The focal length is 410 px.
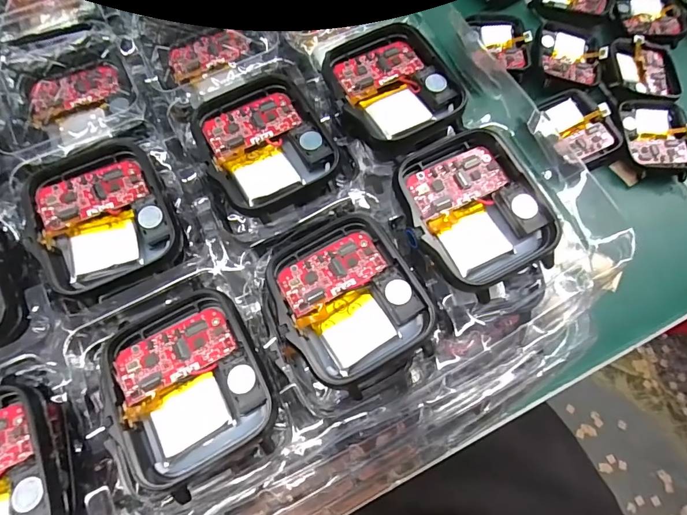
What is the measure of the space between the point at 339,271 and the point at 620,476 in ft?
3.43

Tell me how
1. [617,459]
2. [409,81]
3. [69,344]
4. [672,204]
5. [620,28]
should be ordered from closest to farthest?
[69,344] → [409,81] → [672,204] → [620,28] → [617,459]

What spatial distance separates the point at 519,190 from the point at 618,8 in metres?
0.22

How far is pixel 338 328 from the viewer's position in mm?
115

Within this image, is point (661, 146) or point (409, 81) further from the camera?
point (661, 146)

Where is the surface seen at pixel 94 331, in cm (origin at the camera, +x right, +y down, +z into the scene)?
(-6.8, 2.0, 11.2)

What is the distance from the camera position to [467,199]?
0.12m

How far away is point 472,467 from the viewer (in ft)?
0.80

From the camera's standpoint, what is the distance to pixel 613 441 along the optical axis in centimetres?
88.3

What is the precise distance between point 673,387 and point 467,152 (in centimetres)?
112.9

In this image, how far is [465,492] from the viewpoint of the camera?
0.798 feet

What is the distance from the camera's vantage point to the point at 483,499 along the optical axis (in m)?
0.24

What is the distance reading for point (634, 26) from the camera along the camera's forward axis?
248 mm

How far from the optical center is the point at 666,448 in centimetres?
88.6

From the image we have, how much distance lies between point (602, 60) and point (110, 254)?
10.43 inches

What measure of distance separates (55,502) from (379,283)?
95 millimetres

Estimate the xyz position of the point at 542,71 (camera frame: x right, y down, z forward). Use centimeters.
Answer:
(11.0, -10.3, 22.9)

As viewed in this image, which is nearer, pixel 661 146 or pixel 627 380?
pixel 661 146

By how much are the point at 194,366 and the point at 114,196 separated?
59 millimetres

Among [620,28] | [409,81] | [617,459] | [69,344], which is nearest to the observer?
[69,344]

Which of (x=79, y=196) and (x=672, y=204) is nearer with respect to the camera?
(x=79, y=196)

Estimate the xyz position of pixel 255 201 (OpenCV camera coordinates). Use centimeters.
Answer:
(-2.7, -1.7, 12.4)

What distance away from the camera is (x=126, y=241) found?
12.3 cm
